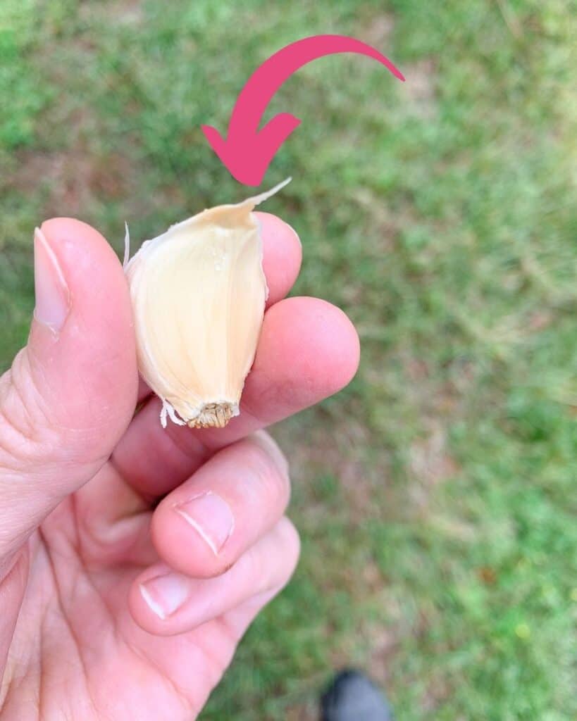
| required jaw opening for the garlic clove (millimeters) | 19 |
